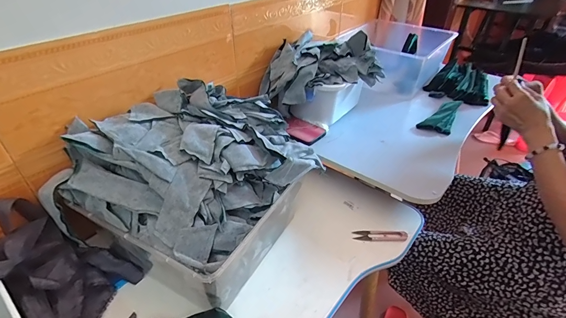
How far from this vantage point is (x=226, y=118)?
0.558 m

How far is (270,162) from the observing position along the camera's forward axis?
0.528 m

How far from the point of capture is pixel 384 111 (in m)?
0.936

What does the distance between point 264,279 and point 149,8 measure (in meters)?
1.387

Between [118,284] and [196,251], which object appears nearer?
[196,251]

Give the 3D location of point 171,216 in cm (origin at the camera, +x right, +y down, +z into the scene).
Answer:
(-16.0, 8.3, 45.2)

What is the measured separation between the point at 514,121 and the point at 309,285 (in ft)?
1.960

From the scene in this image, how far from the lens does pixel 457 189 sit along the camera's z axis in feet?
3.378

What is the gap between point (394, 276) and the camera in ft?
2.919

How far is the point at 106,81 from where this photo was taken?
544mm

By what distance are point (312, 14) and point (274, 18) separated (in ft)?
2.245

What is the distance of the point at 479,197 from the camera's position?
98.0cm

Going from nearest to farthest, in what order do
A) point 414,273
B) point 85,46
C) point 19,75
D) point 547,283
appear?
1. point 19,75
2. point 85,46
3. point 547,283
4. point 414,273

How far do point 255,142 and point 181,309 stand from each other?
0.953 feet

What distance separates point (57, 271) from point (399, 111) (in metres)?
0.880

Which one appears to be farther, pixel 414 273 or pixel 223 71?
pixel 414 273

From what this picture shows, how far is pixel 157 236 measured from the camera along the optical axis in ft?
1.462

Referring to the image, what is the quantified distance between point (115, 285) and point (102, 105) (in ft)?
1.010

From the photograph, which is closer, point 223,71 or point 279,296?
point 279,296

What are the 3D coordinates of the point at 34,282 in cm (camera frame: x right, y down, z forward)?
(-35.0, 17.4, 44.4)

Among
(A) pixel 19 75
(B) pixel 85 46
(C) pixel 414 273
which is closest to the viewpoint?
(A) pixel 19 75

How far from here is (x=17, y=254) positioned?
426 millimetres

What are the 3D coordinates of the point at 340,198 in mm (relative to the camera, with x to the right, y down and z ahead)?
(127, 88, 698)
